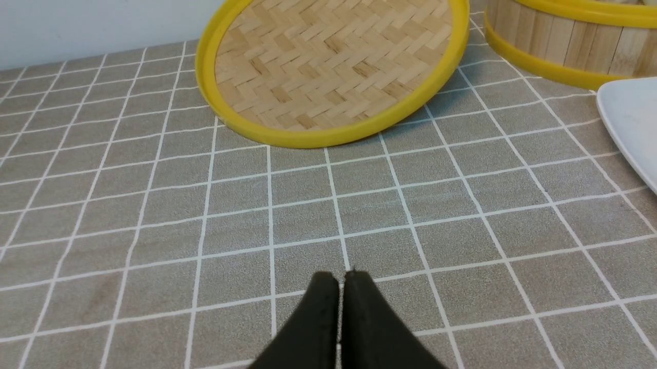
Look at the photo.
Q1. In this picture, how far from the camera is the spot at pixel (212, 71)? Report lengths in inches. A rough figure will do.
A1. Looks like 18 in.

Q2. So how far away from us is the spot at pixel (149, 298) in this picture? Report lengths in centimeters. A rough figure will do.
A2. Approximately 29 cm.

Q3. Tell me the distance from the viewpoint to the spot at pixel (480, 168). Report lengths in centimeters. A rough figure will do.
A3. I'd estimate 35 cm.

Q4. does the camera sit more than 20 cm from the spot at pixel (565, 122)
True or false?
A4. true

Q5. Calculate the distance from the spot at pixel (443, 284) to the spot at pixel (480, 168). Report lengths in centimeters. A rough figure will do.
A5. roughly 11 cm

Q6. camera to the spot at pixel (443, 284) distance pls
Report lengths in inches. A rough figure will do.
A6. Close to 11 in.

